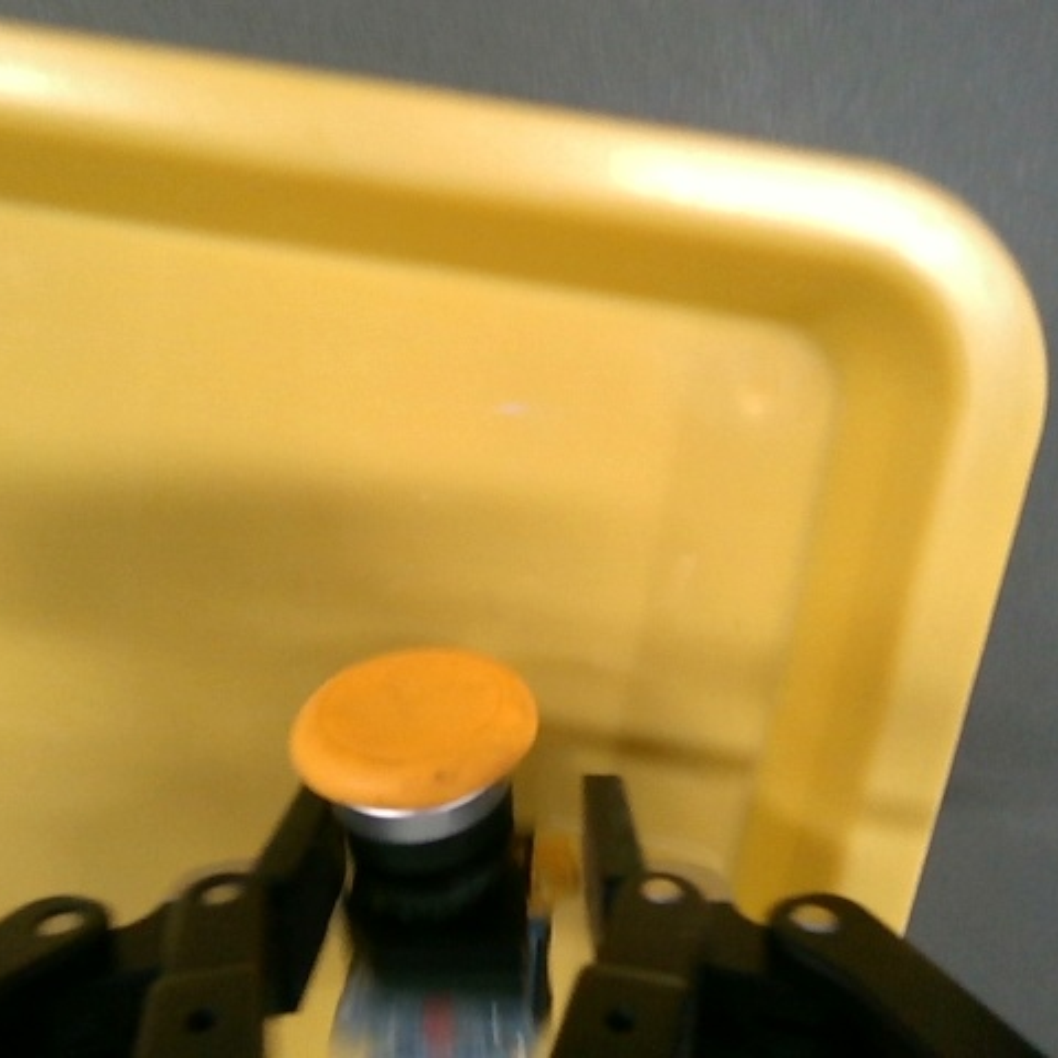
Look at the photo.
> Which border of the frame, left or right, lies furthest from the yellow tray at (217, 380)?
right
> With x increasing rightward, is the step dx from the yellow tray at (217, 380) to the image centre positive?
yes
